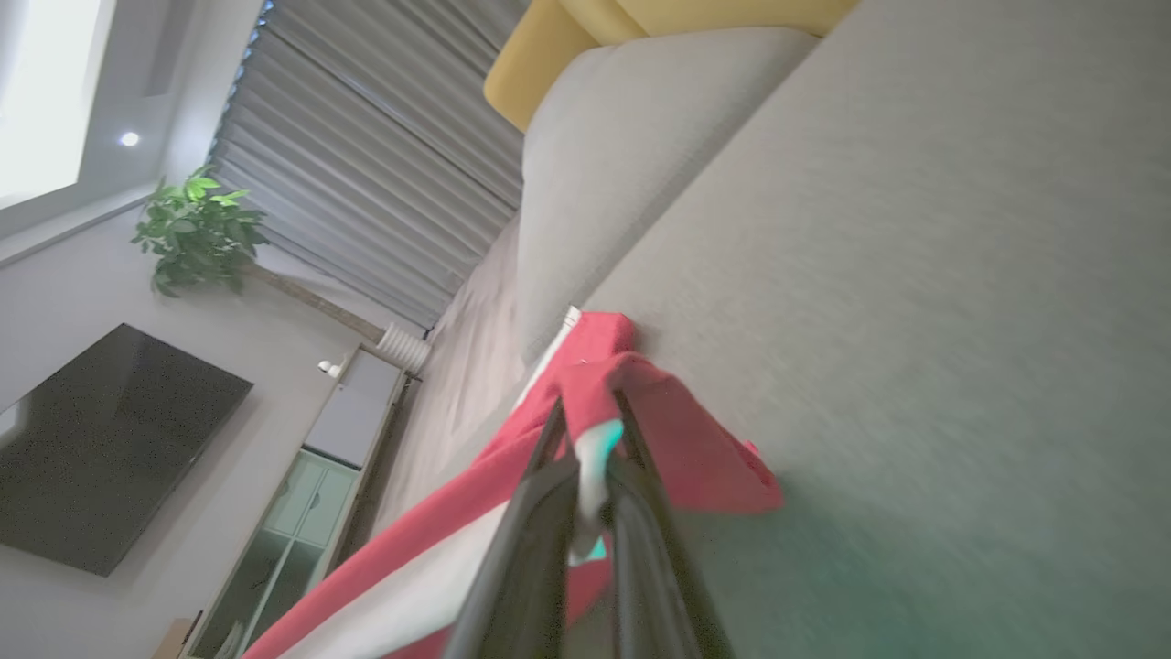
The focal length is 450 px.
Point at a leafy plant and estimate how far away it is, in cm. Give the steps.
Location: (201, 230)
Edges: (167, 294), (223, 194)
Size in the image = √((223 − 167)² + (294 − 194)²) = 115 px
Physical size ≈ 71.0 cm
Depth = focal length × physical size ÷ size in the image = 450 × 71.0 ÷ 115 = 277.8 cm
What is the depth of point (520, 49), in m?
2.32
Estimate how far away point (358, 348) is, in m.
2.99
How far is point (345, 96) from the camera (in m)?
3.12
